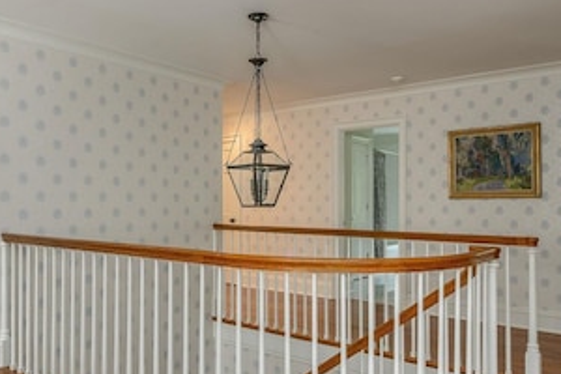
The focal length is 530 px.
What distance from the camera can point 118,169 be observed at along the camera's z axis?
15.1ft

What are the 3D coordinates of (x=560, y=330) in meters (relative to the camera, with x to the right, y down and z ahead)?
(2.56, 1.32, 4.91)

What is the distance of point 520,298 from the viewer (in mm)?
5088

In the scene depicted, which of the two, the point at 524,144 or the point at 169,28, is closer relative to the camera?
the point at 169,28

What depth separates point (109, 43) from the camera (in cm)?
432

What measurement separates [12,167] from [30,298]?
3.21ft

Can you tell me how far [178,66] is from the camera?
197 inches

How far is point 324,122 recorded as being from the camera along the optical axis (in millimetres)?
6623

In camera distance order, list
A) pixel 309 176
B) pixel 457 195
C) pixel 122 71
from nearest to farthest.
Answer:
pixel 122 71
pixel 457 195
pixel 309 176

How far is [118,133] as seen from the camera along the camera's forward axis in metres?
4.63

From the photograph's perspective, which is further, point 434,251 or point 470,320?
point 434,251

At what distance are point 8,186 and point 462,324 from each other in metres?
4.08

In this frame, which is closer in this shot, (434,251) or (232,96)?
(434,251)

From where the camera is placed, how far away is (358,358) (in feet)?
13.9

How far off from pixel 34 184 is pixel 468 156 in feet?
13.4

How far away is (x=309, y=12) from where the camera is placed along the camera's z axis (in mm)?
3599

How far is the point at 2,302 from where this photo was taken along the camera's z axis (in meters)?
3.77

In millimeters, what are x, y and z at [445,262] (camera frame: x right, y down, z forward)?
(762, 352, 2466)

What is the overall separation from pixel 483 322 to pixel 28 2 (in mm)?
3391

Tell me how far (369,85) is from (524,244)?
2.83m

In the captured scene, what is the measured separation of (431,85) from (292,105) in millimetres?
1880

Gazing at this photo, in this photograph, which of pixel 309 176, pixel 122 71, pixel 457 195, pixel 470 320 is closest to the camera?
pixel 470 320

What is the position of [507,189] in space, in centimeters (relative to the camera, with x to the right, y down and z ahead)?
(221, 3, 523)
